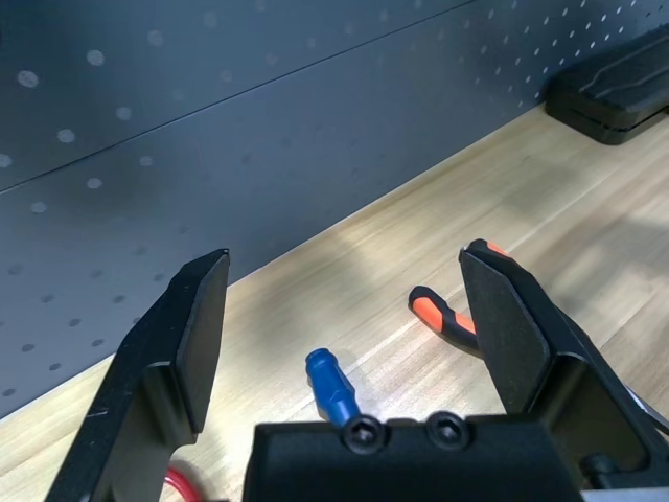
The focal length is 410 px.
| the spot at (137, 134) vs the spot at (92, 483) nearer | the spot at (92, 483) |
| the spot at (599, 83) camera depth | 38.8 centimetres |
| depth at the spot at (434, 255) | 29.8 centimetres |
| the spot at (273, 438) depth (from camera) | 6.1 centimetres |
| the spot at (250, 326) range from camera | 27.1 centimetres |
